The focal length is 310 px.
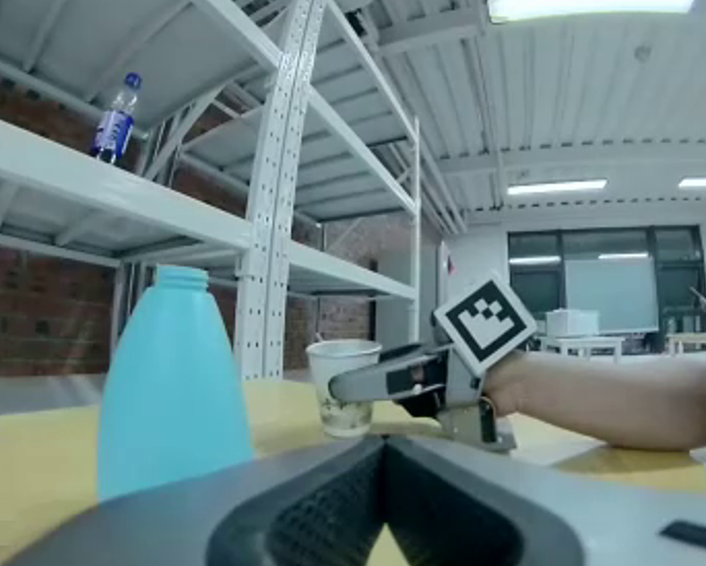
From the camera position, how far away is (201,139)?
93.0 centimetres

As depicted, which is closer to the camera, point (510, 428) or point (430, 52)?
point (510, 428)

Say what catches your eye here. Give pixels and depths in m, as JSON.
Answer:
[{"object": "bottle", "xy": [172, 385], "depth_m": 0.125}]

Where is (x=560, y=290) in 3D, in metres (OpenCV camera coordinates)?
(3.292, 0.118, 4.328)

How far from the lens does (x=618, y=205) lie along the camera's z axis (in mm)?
3867

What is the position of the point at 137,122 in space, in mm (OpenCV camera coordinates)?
(-688, -496, 833)

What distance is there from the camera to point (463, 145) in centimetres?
317.4

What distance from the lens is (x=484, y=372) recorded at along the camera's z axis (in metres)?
0.230

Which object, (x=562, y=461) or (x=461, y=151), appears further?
(x=461, y=151)

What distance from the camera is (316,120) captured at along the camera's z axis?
32.93 inches

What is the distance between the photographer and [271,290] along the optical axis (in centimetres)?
60.9

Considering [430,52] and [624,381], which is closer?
[624,381]

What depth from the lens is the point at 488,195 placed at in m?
4.331

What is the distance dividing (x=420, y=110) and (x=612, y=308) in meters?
4.149

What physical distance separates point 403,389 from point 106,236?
2.340ft

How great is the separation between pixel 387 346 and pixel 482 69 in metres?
2.306

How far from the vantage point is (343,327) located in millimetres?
2129

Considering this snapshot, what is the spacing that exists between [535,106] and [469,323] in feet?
10.167
